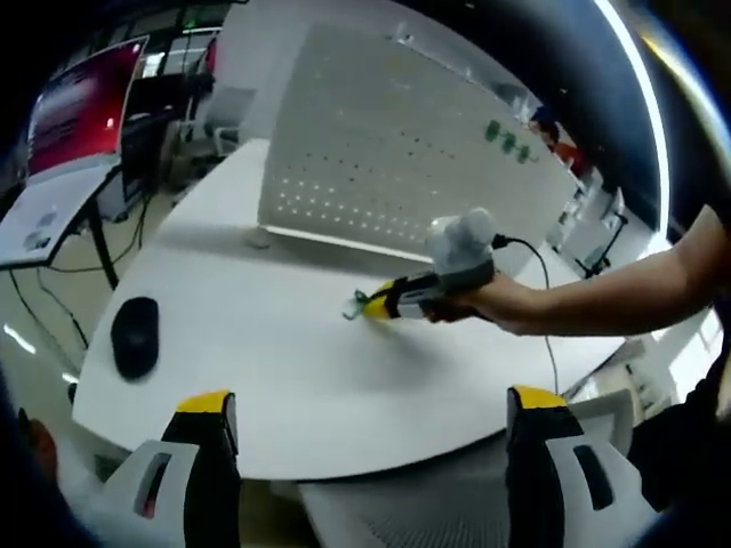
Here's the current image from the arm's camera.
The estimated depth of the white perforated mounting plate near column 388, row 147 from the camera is 34.7 centimeters.
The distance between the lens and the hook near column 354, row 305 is 34.7 centimeters.
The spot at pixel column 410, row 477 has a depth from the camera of 19.0 centimeters.
